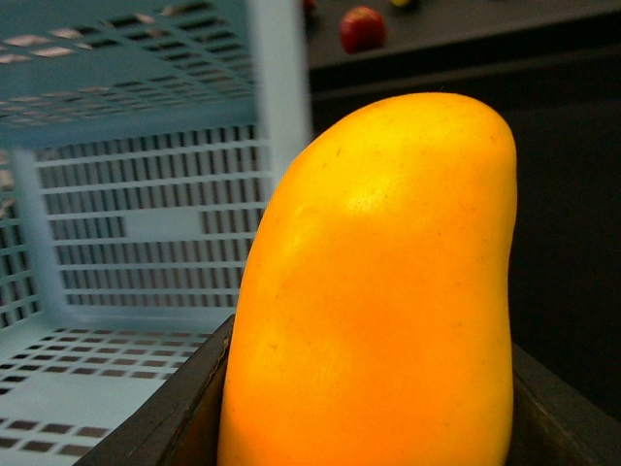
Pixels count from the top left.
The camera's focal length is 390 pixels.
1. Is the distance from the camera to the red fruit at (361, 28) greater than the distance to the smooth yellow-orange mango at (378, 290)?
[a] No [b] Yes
[b] Yes
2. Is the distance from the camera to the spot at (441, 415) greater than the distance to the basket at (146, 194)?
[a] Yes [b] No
[b] No
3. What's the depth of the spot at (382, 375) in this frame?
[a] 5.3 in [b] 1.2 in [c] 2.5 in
[c] 2.5 in
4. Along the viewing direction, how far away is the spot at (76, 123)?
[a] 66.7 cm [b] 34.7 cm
[b] 34.7 cm
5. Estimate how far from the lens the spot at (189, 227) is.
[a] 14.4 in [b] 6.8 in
[a] 14.4 in
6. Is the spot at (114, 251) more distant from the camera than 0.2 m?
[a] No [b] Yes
[b] Yes
